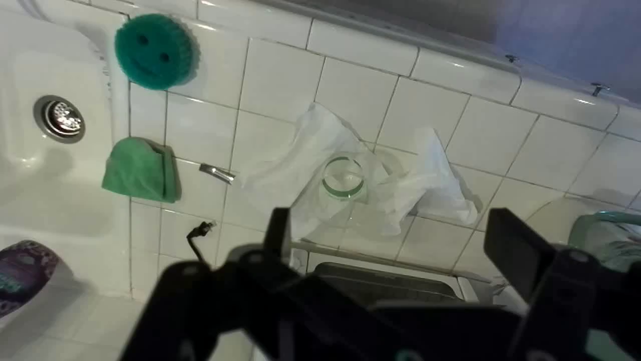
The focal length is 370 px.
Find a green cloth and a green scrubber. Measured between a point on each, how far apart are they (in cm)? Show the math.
Green cloth: at (140, 171), depth ~ 60.8 cm
Green scrubber: at (152, 51), depth ~ 50.2 cm
Offset across the image ~ 17.4 cm
Depth offset = 60.8 - 50.2 = 10.6 cm
Total distance = sqrt(offset across the image**2 + depth offset**2) = sqrt(17.4**2 + 10.6**2) = 20.4 cm
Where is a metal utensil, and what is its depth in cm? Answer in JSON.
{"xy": [216, 173], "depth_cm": 62.7}
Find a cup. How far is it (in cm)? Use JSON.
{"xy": [343, 177], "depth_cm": 61.8}
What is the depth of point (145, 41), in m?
0.502
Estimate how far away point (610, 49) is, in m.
1.296
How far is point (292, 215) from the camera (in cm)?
64.1
